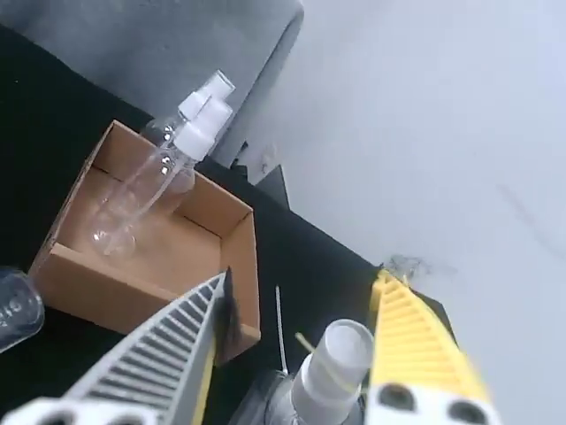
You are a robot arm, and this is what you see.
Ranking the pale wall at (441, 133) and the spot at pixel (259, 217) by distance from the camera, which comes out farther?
The more distant is the pale wall at (441, 133).
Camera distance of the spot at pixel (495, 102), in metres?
Close to 0.918 m.
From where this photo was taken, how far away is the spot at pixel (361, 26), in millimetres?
Maybe 1421 mm.
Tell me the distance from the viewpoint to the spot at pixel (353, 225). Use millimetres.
The depth is 1022 mm.
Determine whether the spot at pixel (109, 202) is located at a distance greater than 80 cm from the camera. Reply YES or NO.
NO.
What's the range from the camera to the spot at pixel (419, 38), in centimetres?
Its depth is about 119.5 cm.
